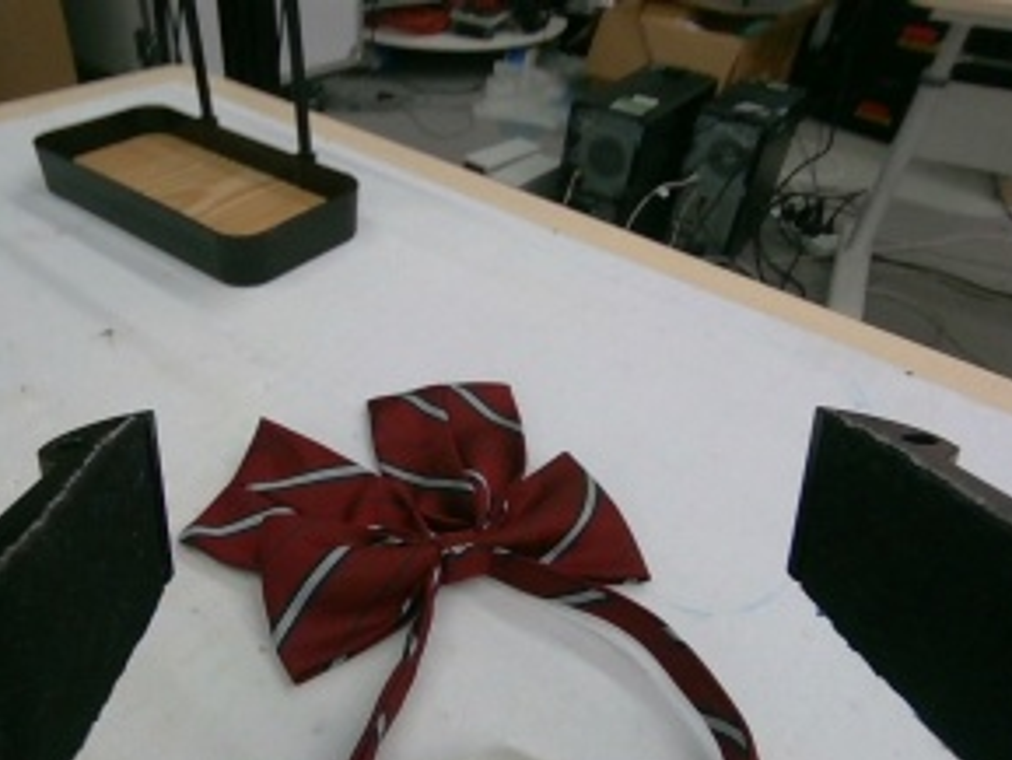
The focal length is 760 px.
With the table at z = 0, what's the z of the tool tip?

~13.1 centimeters

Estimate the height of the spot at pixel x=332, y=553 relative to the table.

~1.8 centimeters

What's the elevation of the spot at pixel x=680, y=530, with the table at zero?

~0.0 centimeters

